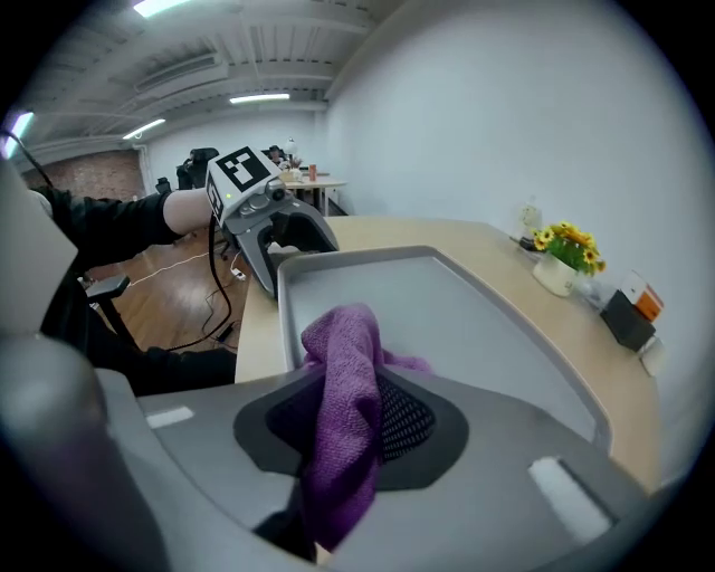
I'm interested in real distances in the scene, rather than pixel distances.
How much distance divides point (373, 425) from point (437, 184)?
1319mm

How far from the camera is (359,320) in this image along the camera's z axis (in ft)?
0.379

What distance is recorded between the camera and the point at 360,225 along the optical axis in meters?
0.429

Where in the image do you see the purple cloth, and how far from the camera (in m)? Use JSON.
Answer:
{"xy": [336, 359], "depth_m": 0.096}

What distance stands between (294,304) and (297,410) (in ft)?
0.398

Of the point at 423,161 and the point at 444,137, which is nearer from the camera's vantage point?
the point at 444,137

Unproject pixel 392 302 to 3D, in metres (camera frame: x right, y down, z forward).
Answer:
(0.042, 0.022, 0.190)

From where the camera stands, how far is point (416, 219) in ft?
1.754

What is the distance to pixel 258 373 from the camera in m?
0.122

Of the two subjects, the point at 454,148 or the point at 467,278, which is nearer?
the point at 467,278

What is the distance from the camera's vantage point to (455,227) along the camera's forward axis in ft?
1.762

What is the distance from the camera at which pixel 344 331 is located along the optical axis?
0.110m

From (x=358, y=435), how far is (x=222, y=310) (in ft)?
5.139

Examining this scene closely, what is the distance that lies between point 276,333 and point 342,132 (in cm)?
337.0

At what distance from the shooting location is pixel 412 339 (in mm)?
152

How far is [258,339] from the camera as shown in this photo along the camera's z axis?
14.9cm

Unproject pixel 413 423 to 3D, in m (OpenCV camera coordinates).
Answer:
(0.025, 0.062, 0.059)

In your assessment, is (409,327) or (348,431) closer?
(348,431)
